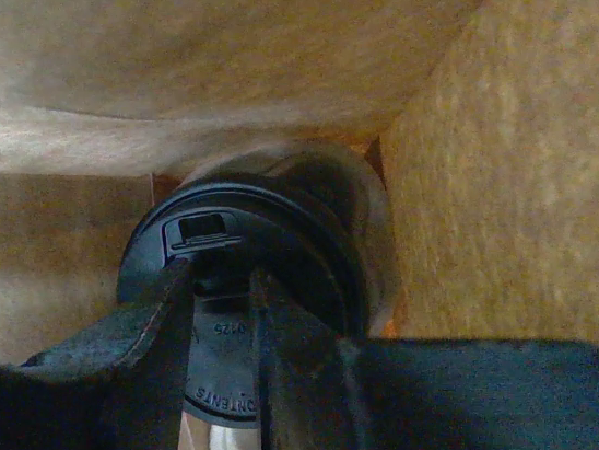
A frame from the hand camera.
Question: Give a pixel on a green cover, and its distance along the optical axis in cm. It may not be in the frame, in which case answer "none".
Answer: none

Question: Point to a black plastic lid, then give the depth in cm. It may not be in the frame, in which case answer "none".
Answer: column 309, row 249, 13.2 cm

Question: How far is pixel column 288, row 256 from me, looking through this camera?
Answer: Approx. 13.5 cm

